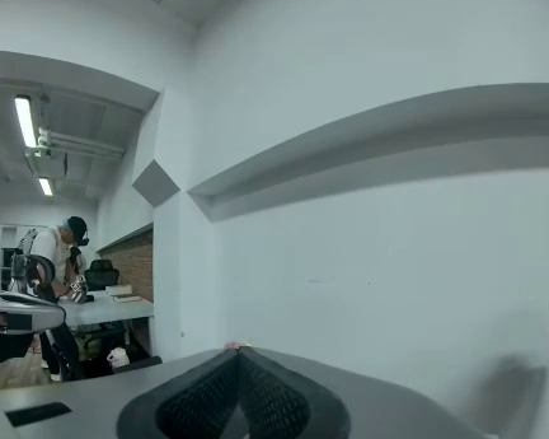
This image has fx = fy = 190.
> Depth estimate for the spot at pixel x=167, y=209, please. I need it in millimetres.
around 968 millimetres
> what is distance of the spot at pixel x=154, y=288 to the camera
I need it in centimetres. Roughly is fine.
around 98 centimetres
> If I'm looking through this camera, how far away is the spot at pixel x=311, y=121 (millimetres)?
around 544 millimetres
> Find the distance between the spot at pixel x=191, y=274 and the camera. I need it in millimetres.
around 844 millimetres
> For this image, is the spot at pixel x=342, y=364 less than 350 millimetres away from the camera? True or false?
false
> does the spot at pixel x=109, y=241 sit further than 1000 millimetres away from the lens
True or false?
true
